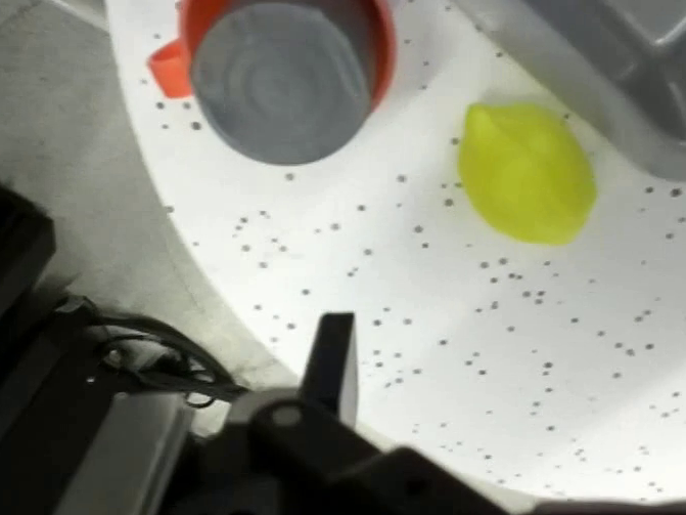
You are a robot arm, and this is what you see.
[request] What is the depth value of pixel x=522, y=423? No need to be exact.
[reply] Approximately 320 millimeters.
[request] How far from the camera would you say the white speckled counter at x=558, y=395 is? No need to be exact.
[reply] Maybe 309 millimeters.
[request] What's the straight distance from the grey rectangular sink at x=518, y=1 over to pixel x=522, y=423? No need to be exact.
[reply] Straight line: 183 millimeters.
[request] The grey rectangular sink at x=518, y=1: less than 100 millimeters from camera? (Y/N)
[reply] N.
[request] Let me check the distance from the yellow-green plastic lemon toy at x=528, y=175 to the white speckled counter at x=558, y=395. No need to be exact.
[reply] 128 millimeters or so.
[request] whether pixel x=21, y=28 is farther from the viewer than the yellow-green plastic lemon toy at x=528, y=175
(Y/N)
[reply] Y.
